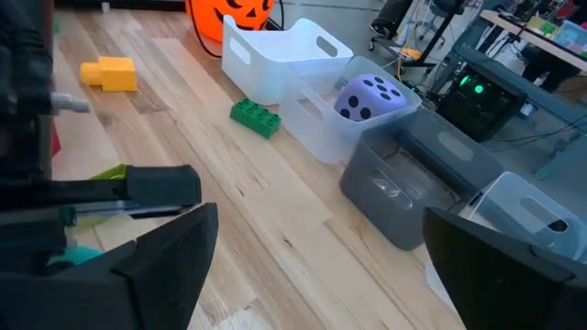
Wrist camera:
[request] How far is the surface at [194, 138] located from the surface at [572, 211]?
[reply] about 118.3 inches
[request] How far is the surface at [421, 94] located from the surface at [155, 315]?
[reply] about 127.1 inches
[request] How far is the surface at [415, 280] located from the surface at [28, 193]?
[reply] about 13.2 inches
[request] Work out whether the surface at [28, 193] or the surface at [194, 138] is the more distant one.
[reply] the surface at [194, 138]
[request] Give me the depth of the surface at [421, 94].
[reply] about 115.6 inches
